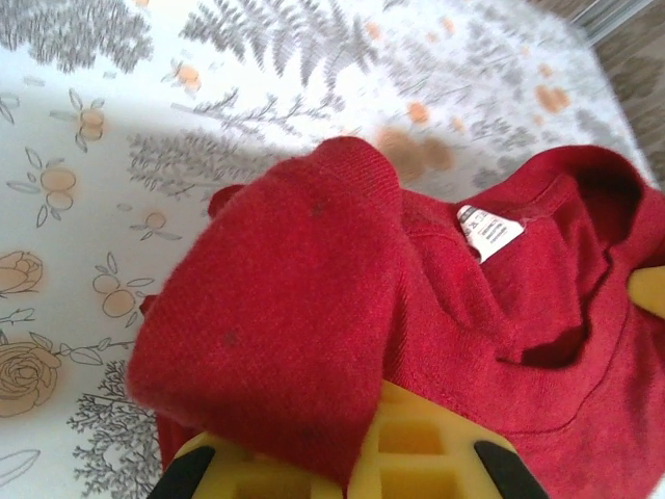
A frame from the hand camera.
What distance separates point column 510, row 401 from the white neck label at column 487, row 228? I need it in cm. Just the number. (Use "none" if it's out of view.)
6.1
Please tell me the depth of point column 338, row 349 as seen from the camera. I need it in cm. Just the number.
6.4
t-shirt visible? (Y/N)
Y
